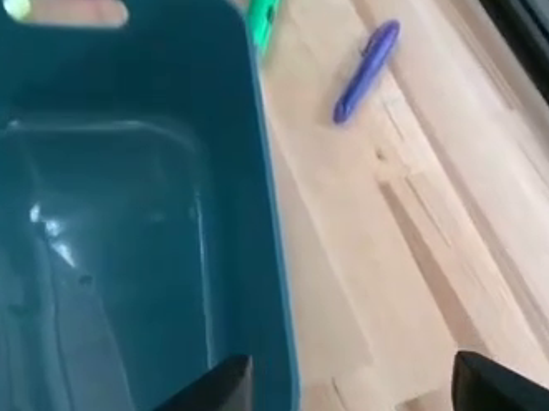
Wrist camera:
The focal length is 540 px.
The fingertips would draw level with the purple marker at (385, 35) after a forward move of 11 inches.
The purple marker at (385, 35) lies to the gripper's right.
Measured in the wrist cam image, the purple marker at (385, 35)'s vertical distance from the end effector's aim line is 3 inches up.
